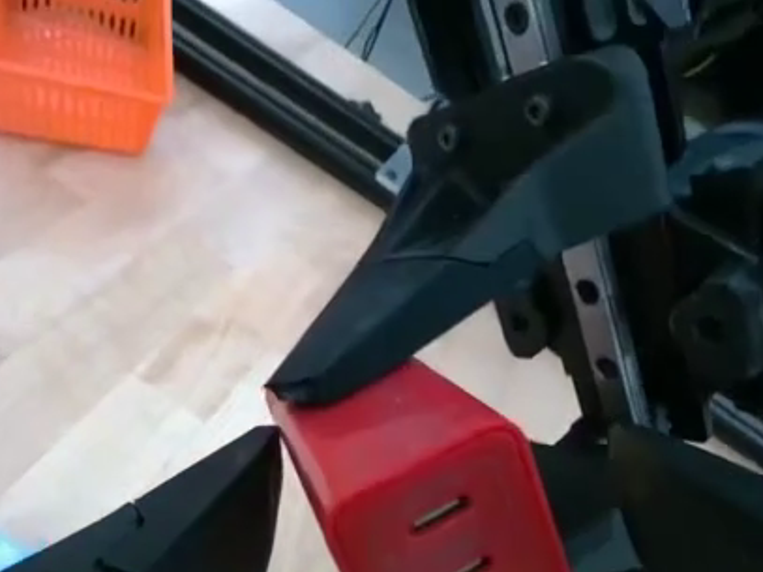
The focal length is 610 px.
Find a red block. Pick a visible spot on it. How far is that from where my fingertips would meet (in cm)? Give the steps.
Where the fingertips would meet: pixel (443, 444), depth ≈ 11.0 cm
Red block: pixel (413, 462), depth ≈ 7.4 cm
Ahead = object depth − fingertip depth = 7.4 − 11.0 = -3.6 cm
Right of the fingertips ≈ -0.7 cm
Down from the fingertips ≈ -0.4 cm
Straight-line distance = √(ahead² + right² + down²) = √((-3.6)² + (-0.7)² + (-0.4)²) = 3.7 cm
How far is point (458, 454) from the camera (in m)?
0.076
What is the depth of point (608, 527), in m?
0.124
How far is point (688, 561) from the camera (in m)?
0.082
